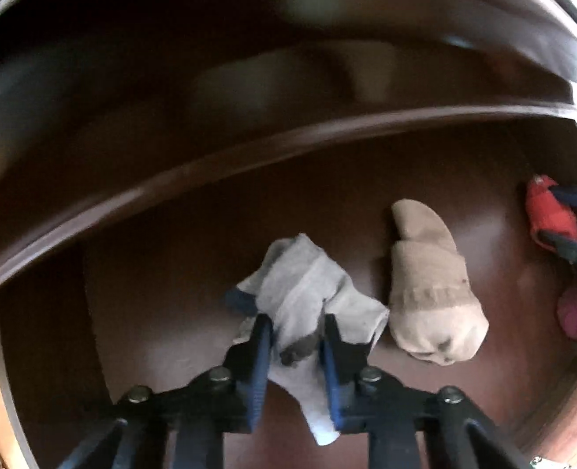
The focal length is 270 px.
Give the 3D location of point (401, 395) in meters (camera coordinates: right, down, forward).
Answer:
(0.033, 0.046, 0.063)

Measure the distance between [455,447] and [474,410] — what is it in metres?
0.02

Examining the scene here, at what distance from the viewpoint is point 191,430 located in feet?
0.16

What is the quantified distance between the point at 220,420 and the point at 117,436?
0.03 metres

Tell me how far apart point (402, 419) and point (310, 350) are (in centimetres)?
5.4

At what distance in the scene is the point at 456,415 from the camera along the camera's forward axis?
5.0 centimetres

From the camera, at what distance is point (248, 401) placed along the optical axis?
0.06m

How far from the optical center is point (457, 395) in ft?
0.19

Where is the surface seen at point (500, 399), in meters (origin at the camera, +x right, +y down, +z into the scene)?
(0.140, 0.106, 0.111)

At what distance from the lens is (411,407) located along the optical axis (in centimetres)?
5.7

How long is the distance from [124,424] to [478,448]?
94 mm

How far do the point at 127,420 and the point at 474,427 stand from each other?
94mm

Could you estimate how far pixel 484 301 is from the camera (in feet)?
0.44

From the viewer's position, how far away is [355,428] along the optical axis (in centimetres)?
5.7

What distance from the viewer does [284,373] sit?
103 millimetres

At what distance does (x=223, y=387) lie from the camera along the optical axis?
0.07 metres

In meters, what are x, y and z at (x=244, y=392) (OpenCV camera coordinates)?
(-0.013, 0.045, 0.068)
